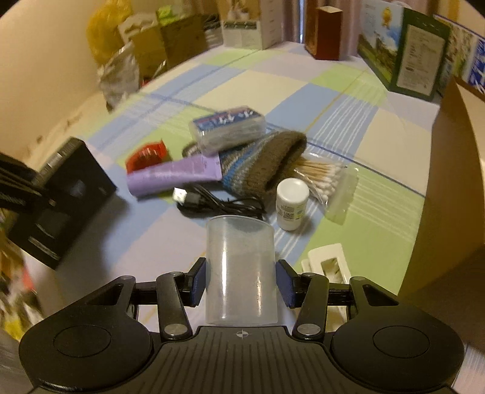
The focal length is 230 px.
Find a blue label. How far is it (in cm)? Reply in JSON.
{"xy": [206, 123], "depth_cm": 24.7}
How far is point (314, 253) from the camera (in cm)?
16.7
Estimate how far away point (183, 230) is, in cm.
22.5
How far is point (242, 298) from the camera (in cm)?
12.0
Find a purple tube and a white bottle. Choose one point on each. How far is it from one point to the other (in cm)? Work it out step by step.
Purple tube: at (196, 168), depth ≈ 24.2 cm
White bottle: at (292, 190), depth ≈ 18.2 cm
Gap in the image plane ≈ 9.5 cm
Depth gap = 24.2 − 18.2 = 6.0 cm
Straight-line distance = √(gap in the image plane² + depth gap²) = √(9.5² + 6.0²) = 11.2 cm
